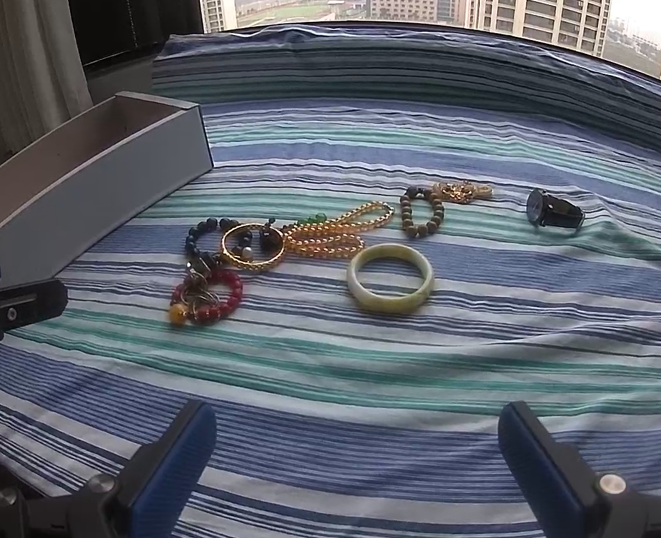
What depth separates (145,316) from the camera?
33.8 centimetres

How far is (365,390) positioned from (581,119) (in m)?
0.703

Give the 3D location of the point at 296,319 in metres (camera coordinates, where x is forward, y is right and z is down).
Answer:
(0.324, -0.029, 0.042)

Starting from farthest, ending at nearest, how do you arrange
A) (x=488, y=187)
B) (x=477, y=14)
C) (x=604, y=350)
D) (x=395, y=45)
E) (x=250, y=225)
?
(x=477, y=14) → (x=395, y=45) → (x=488, y=187) → (x=250, y=225) → (x=604, y=350)

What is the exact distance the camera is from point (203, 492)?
21.9 cm

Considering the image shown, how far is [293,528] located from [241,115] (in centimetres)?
67.4

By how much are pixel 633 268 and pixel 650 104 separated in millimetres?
510

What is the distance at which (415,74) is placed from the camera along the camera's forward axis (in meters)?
0.661

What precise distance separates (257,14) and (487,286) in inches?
33.71

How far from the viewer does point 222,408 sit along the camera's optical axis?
26.7cm

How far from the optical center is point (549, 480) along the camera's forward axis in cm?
7.3

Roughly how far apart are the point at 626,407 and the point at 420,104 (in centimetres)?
61.3

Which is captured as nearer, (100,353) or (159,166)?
(100,353)

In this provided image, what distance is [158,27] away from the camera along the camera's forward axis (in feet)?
2.649

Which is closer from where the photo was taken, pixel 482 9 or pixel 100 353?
pixel 100 353

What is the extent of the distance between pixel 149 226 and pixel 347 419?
0.344 metres

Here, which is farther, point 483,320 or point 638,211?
point 638,211

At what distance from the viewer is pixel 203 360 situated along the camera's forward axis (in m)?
0.299

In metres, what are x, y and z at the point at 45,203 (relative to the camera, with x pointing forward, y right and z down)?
(0.353, -0.332, -0.081)

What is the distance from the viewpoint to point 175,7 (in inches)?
29.72

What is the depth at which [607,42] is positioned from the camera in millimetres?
632

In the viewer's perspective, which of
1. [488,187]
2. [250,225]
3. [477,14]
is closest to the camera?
[250,225]

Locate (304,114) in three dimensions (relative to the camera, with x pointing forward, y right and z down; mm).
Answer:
(649, -49, -275)
